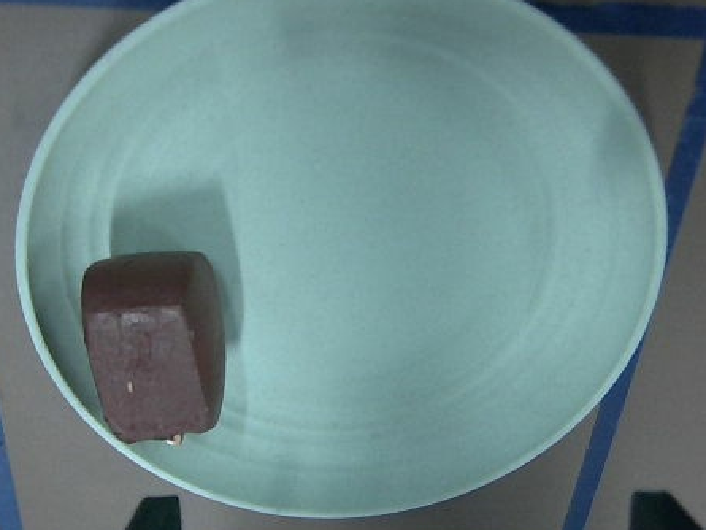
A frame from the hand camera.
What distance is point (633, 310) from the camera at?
0.245 meters.

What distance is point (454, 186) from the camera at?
0.239 meters.

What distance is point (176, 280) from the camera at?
0.211 meters.

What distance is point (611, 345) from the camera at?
0.253 meters.

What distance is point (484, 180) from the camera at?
0.239 meters.

